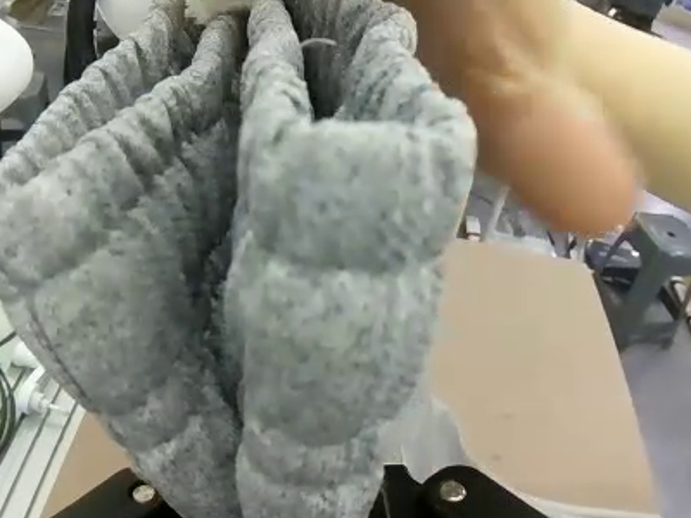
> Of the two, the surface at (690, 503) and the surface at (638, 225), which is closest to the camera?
The surface at (690, 503)
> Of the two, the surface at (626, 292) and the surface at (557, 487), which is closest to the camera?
The surface at (557, 487)
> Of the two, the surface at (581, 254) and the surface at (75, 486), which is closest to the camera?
The surface at (75, 486)
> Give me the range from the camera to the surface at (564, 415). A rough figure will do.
66 cm
